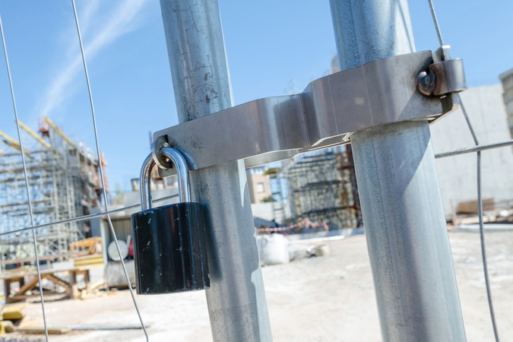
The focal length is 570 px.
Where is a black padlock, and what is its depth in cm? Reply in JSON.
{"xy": [169, 237], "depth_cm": 31.6}
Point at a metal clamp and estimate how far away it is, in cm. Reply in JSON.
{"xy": [321, 112], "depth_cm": 28.2}
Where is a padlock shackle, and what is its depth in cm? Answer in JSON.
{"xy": [180, 177], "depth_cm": 32.6}
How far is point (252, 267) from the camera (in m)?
0.331
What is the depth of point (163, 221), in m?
0.318
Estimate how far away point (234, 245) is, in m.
0.329
